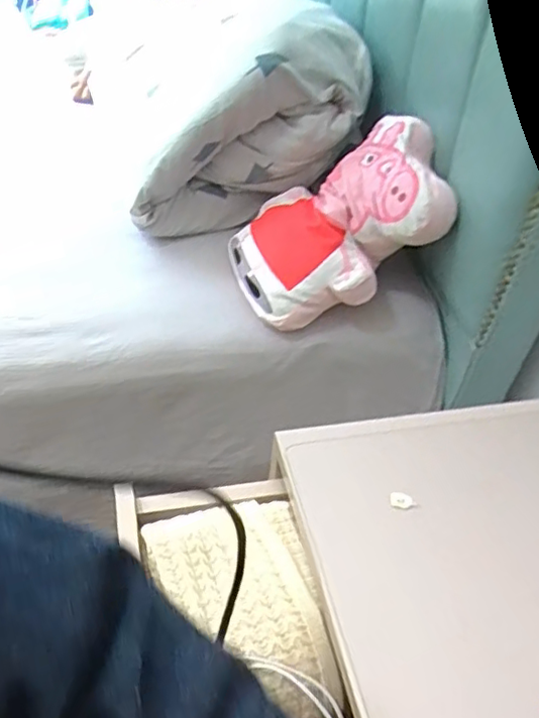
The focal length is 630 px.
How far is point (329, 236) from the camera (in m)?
1.030
